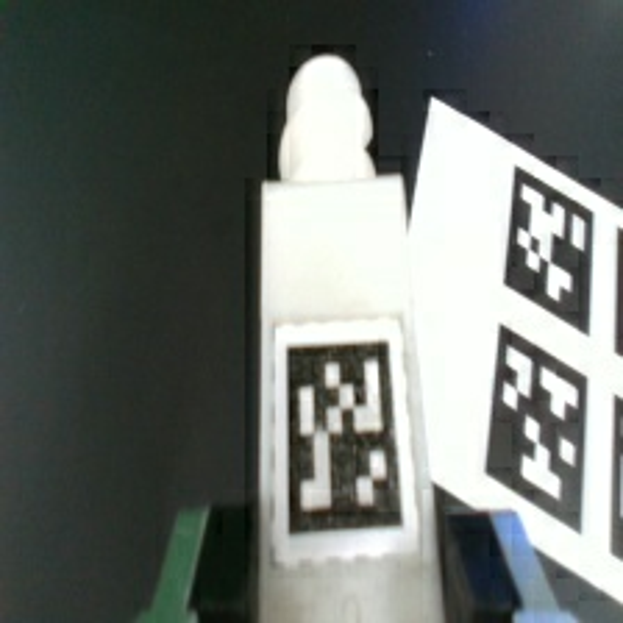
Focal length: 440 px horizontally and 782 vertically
<question>The surface at column 463, row 496 — depth, in millimetres? Reply in plain English.</question>
<answer>In this image, the depth of the surface at column 463, row 496 is roughly 198 millimeters.</answer>
<question>Camera distance of the surface at column 543, row 337, in millimetres? Reply in plain English.</question>
<answer>The camera sees the surface at column 543, row 337 at a depth of 223 millimeters.</answer>
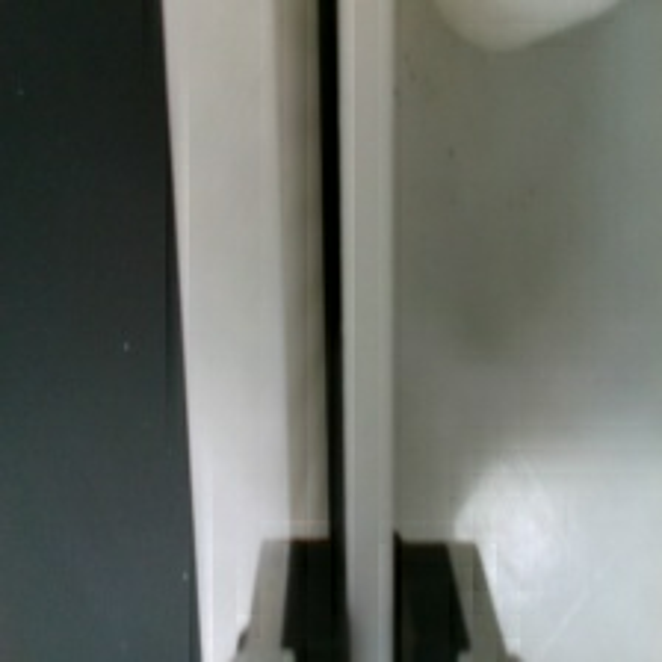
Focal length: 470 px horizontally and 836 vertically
<question>The surface at column 270, row 311 — depth, in millimetres? Reply in plain English.</question>
<answer>In this image, the depth of the surface at column 270, row 311 is roughly 82 millimeters.</answer>
<question>Camera distance of the surface at column 93, row 604, in millimetres? Reply in plain English.</question>
<answer>The camera sees the surface at column 93, row 604 at a depth of 141 millimeters.</answer>
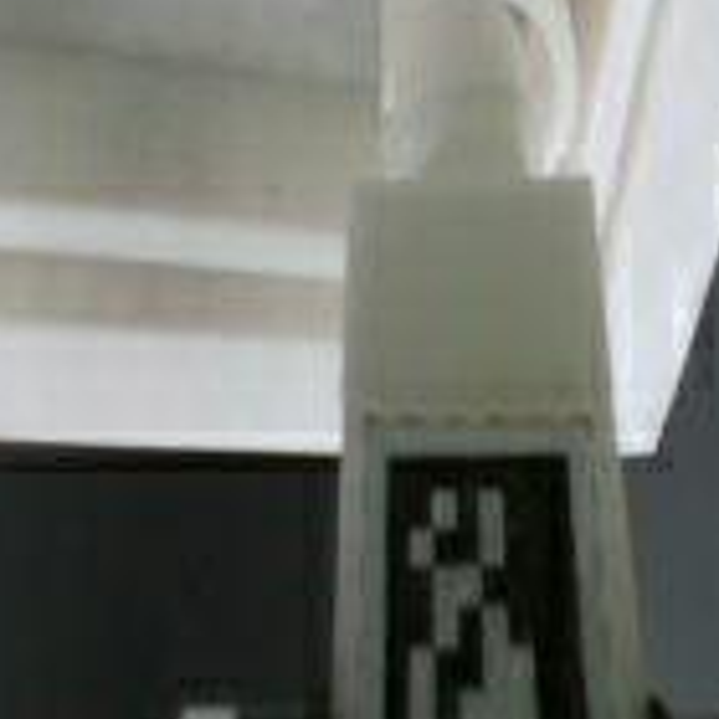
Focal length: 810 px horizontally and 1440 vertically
<question>The surface at column 629, row 136 — depth, in millimetres? Reply in plain English.</question>
<answer>In this image, the depth of the surface at column 629, row 136 is roughly 138 millimeters.</answer>
<question>Camera distance of the surface at column 12, row 475, in millimetres? Reply in plain English.</question>
<answer>The camera sees the surface at column 12, row 475 at a depth of 229 millimeters.</answer>
